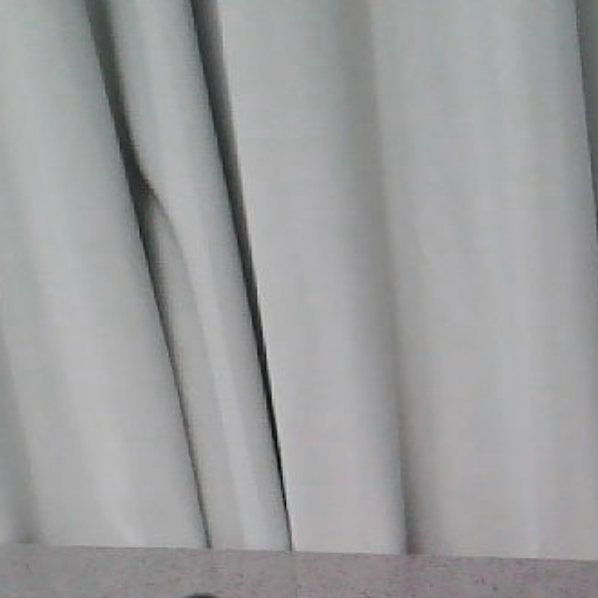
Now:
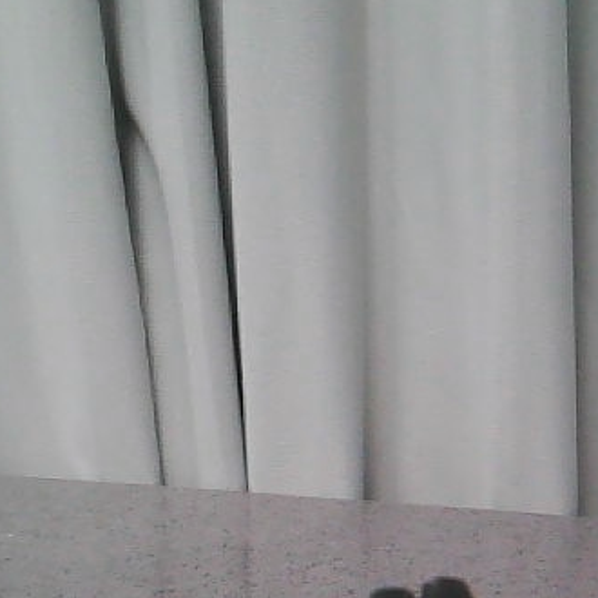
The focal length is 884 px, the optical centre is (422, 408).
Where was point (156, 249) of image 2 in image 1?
[182, 317]
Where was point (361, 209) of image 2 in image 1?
[382, 265]
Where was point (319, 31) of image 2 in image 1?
[327, 93]
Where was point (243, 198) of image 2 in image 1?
[264, 264]
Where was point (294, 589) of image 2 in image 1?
out of view
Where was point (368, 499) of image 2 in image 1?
[412, 553]
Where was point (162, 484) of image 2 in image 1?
[207, 548]
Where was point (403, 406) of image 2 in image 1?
[439, 457]
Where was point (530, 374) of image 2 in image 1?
[565, 421]
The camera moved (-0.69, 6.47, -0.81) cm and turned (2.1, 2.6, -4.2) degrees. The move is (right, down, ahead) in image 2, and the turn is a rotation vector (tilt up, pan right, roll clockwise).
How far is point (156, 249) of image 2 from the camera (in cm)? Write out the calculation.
Same point in image 1: (182, 317)
Lens distortion: small
With the camera's turn undone = (182, 317) rotated by (-2.1, -2.6, 4.2) degrees = (146, 330)
Shift in y = 330 − 249 = 81 px
Pixels from centre = 330 − 408 = -78 px
Depth = (focal length × move down − pixels from centre × move ahead) ÷ shift = (884 × 6.47 − (-78) × (-0.81)) ÷ 81 = (5719.48 − 63.18) ÷ 81 = 5656.3 ÷ 81 = 69.8 cm
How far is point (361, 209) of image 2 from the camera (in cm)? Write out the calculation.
Same point in image 1: (382, 265)
Lens distortion: small
With the camera's turn undone = (382, 265) rotated by (-2.1, -2.6, 4.2) degrees = (351, 294)
Shift in y = 294 − 209 = 85 px
Pixels from centre = 294 − 408 = -114 px
Depth = (focal length × move down − pixels from centre × move ahead) ÷ shift = (884 × 6.47 − (-114) × (-0.81)) ÷ 85 = (5719.48 − 92.34) ÷ 85 = 5627.14 ÷ 85 = 66.2 cm
